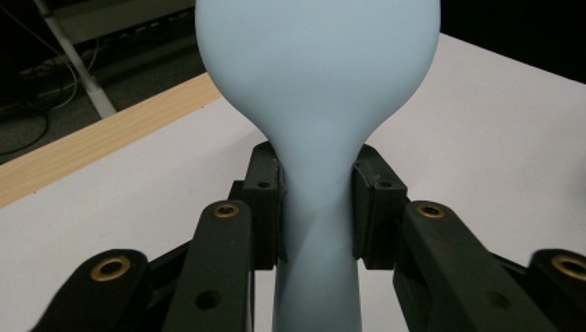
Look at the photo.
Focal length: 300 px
**Question:** I'd like the distance from the camera to the surface at [498, 122]. I need it in centimetres.
**Answer:** 36.1 centimeters

**Question:** is the surface at [578, 217] behind the brush at [319, 90] depth-wise
Return a boolean.
**Answer:** True

**Question:** Distance from the brush at [319, 90] to the surface at [429, 17] (centimetres)?
**Answer:** 3.4 centimeters

**Question:** I want to know how far the surface at [344, 233] is from the camera. I need it in centimetres.
**Answer:** 9.4 centimeters

**Question:** What distance is the surface at [512, 103] from the camera at (centimetres)?
**Answer:** 38.4 centimeters

